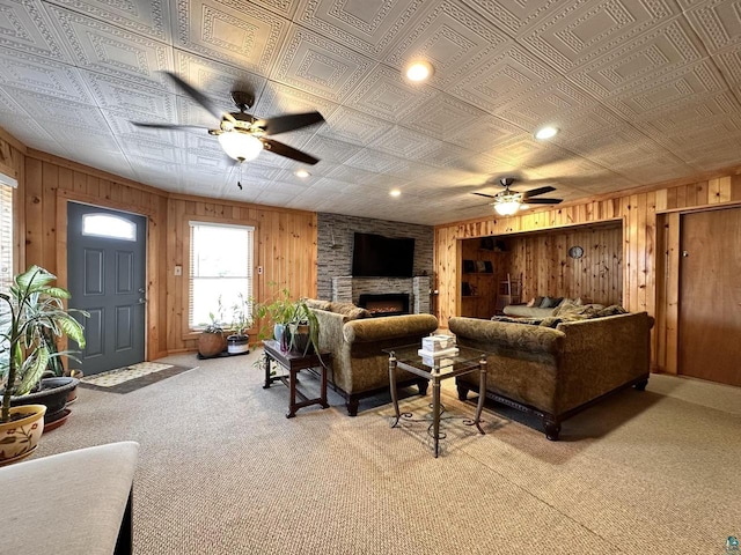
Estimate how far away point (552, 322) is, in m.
2.68
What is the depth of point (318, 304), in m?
3.85
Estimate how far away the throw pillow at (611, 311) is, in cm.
353.7
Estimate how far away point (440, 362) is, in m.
2.41
